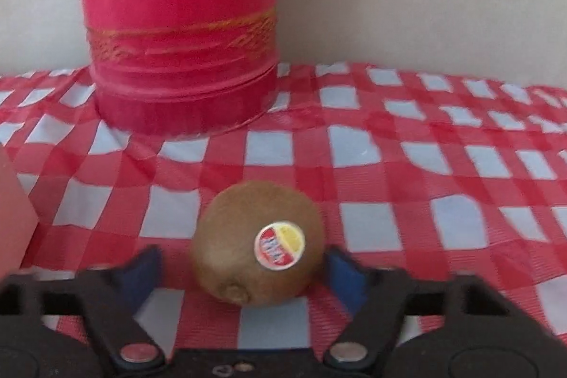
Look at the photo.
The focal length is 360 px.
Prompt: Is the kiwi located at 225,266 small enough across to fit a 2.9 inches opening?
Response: yep

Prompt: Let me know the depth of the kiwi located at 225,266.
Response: about 5.0 inches

